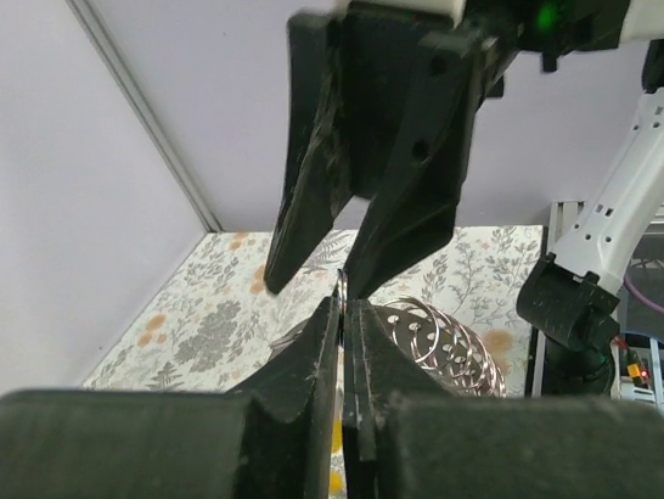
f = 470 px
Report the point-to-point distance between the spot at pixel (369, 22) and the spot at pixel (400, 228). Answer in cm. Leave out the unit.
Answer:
8.7
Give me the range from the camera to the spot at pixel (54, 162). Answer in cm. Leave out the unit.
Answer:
80.3
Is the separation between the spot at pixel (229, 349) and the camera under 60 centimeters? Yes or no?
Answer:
No
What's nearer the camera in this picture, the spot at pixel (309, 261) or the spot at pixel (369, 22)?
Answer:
spot at pixel (369, 22)
